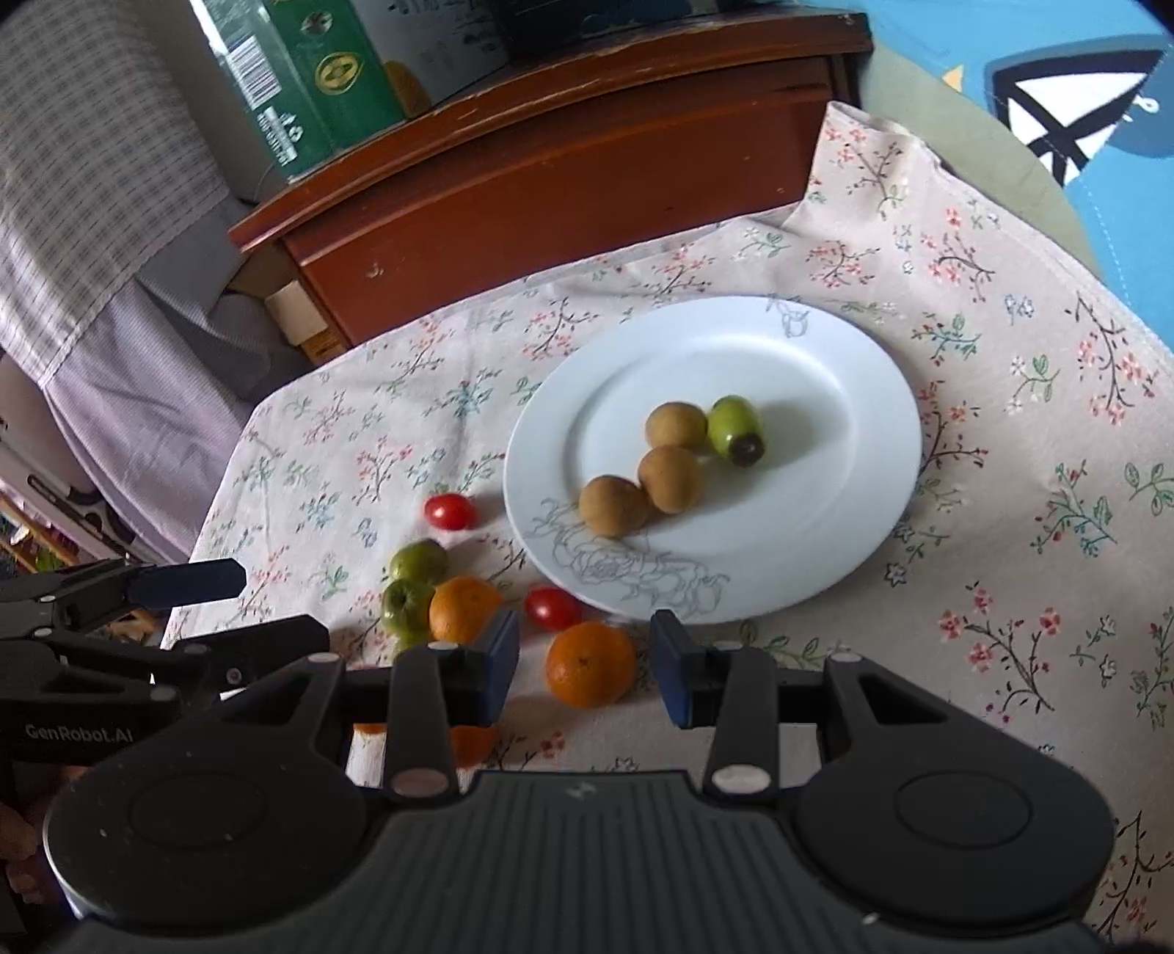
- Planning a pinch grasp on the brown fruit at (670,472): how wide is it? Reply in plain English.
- The brown fruit at (670,472): about 0.026 metres.
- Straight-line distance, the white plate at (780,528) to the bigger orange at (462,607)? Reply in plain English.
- 0.137 metres or so.
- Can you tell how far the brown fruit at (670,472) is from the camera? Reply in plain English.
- The camera is 0.227 metres from the brown fruit at (670,472).
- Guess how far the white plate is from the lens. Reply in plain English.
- Approximately 0.219 metres.
